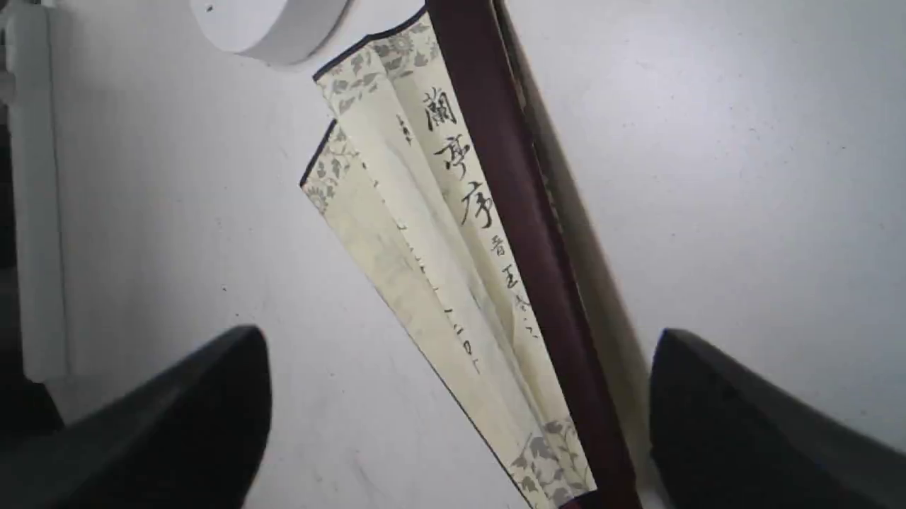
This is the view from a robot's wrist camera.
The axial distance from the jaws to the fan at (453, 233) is twelve centimetres.
